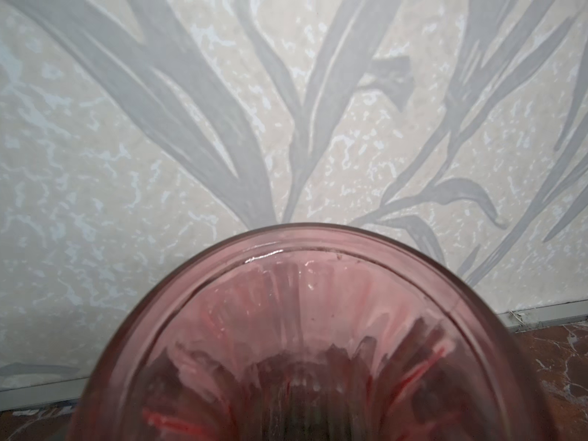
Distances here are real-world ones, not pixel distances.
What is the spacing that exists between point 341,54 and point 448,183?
16.4 centimetres

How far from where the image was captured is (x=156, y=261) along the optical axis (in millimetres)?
246

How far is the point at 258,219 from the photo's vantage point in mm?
243

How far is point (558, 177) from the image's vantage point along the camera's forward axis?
273mm

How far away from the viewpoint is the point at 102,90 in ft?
0.590

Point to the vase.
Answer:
[324, 244]

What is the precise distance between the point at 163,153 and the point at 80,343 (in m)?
0.232

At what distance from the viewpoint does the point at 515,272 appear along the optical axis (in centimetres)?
32.6

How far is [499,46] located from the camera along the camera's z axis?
20.6 cm

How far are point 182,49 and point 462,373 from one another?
8.96 inches

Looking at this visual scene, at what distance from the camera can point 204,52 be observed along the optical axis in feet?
0.587

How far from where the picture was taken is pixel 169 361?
81 mm

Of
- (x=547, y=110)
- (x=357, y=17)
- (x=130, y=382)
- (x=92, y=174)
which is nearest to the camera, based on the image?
(x=130, y=382)

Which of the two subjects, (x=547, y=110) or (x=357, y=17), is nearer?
(x=357, y=17)

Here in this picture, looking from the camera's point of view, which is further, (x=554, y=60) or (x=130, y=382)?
(x=554, y=60)

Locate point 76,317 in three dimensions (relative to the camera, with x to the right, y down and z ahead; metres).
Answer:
(-0.229, 0.095, 0.260)

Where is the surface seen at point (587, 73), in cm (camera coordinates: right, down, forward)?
(27.1, -12.7, 22.7)

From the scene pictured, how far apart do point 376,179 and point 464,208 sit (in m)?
0.114
